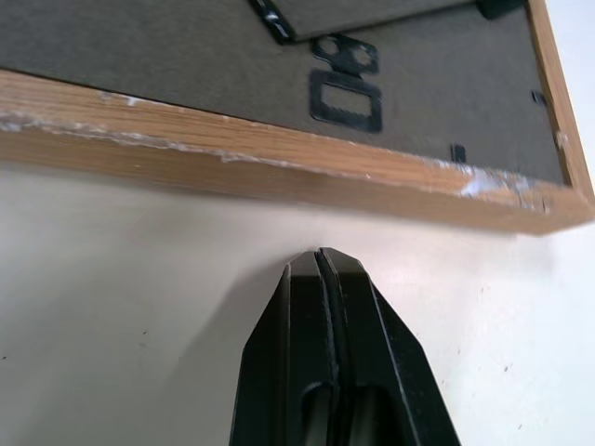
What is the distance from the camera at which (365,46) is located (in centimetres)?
11.5

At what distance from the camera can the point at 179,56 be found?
0.281 ft

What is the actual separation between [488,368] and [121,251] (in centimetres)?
11.9

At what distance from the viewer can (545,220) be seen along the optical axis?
121mm

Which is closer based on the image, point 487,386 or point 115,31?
point 115,31

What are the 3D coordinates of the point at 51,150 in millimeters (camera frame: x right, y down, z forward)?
(-50, -15, 75)

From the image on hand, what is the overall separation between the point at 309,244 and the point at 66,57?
0.074 metres

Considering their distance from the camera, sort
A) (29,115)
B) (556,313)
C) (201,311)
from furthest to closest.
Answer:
1. (556,313)
2. (201,311)
3. (29,115)

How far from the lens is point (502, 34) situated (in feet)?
0.485

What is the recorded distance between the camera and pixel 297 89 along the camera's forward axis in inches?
3.87

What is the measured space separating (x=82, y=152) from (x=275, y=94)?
48 mm

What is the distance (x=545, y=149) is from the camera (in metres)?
0.131

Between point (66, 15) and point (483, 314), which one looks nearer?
point (66, 15)

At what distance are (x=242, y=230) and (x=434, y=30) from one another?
10.2 centimetres

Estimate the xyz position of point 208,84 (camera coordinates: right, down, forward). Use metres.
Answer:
(-0.020, -0.033, 0.087)

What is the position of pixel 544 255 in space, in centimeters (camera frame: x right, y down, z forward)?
(10.0, 1.3, 14.4)

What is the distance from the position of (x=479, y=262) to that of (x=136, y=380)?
0.382 ft

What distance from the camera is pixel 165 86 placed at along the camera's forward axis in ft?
0.271

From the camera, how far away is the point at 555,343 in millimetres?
132

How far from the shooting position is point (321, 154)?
8.7cm

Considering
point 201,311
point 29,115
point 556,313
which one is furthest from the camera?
point 556,313

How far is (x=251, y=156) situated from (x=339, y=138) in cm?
2.4
